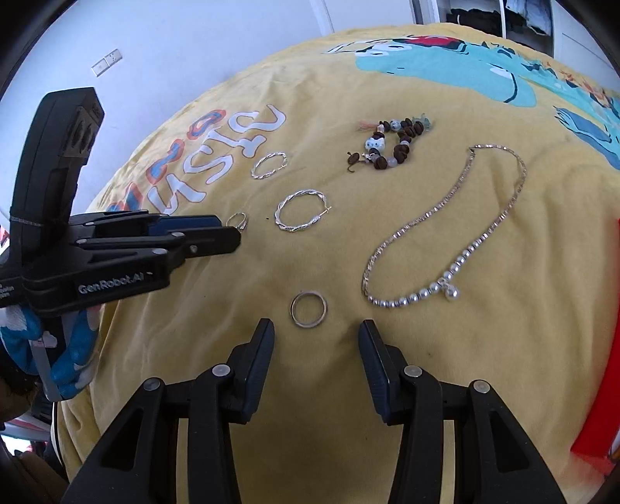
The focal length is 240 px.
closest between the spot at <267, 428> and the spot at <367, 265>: the spot at <267, 428>
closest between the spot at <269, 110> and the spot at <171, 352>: the spot at <171, 352>
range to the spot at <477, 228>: 120 mm
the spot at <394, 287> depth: 121 mm
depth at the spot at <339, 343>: 116 mm
